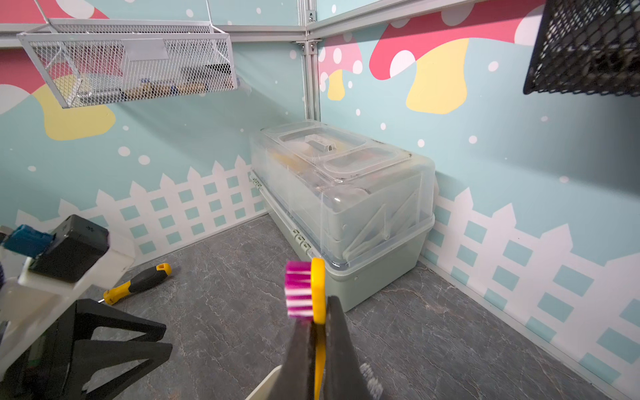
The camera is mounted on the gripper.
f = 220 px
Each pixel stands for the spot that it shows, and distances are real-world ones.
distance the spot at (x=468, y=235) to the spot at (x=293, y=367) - 46.7 cm
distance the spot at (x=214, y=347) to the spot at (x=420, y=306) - 36.5 cm
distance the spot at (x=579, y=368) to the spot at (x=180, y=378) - 58.6 cm
